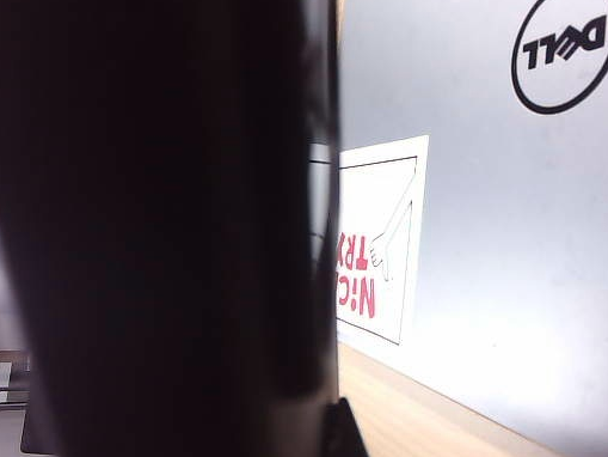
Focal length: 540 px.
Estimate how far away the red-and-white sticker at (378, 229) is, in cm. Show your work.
True size ≈ 8.4 cm
Edges: (371, 332), (385, 144)
Size in pixels = √((385 − 371)² + (332 − 144)²) = 189 px
Depth = focal length × true size ÷ size in pixels = 540 × 8.4 ÷ 189 = 24.0 cm
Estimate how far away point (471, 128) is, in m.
0.191
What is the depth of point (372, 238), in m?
0.247
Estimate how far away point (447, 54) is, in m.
0.210
